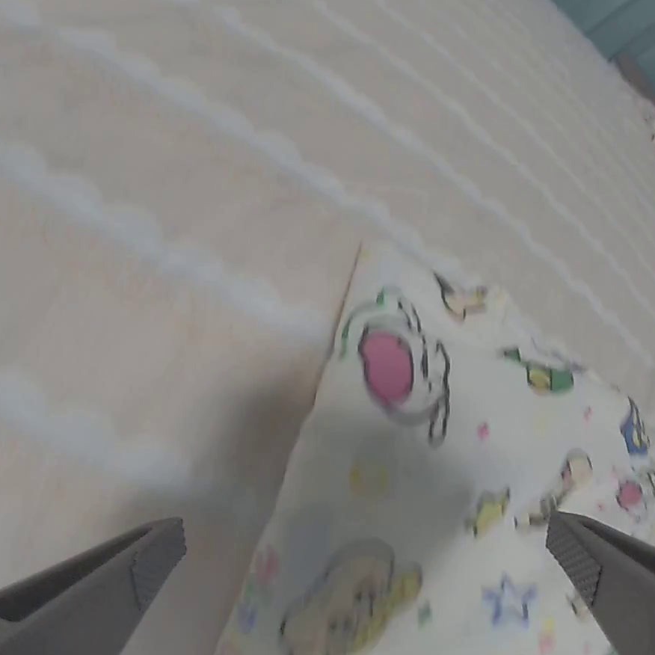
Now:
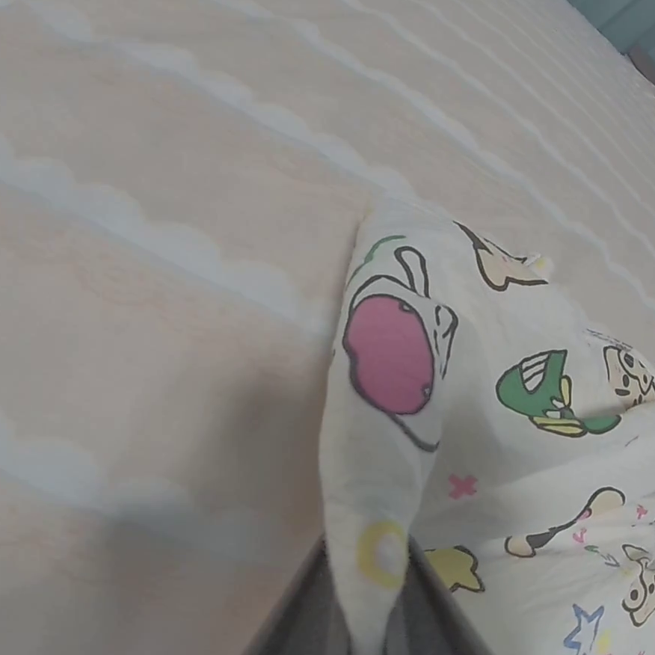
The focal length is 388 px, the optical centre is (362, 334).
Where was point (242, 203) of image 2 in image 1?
[130, 158]
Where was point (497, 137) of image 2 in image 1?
[413, 114]
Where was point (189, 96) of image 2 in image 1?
[104, 71]
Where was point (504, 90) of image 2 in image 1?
[436, 73]
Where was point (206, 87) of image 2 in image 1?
[121, 64]
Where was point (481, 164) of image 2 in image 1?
[387, 135]
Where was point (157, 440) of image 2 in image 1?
[26, 339]
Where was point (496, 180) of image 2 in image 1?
[400, 151]
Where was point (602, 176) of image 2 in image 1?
[540, 162]
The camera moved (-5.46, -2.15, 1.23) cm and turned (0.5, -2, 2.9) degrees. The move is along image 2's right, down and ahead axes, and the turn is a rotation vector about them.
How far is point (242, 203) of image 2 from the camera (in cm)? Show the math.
Match in image 1: (130, 158)
Lens distortion: too large to triangulate
Estimated depth ≈ 13.5 cm
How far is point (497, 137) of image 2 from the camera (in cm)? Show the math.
Match in image 1: (413, 114)
Lens distortion: too large to triangulate
Estimated depth ≈ 23.8 cm
